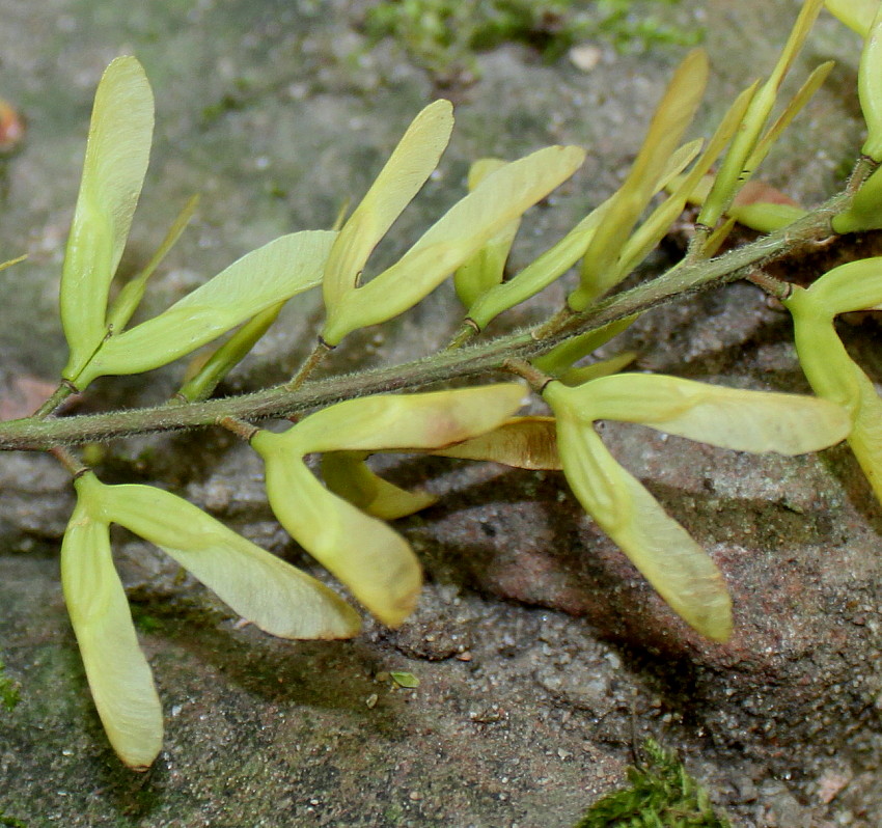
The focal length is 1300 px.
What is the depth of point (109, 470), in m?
0.13
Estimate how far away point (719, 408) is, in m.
0.09
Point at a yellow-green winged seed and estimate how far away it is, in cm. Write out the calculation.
Pixel: (104, 203)
Opposite edges: (73, 381), (132, 57)
Apparent size = √((132 − 73)² + (381 − 57)²) = 329 px
True size ≈ 2.5 cm
Depth = focal length × true size ÷ apparent size = 1300 × 2.5 ÷ 329 = 9.9 cm
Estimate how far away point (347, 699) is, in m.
0.11
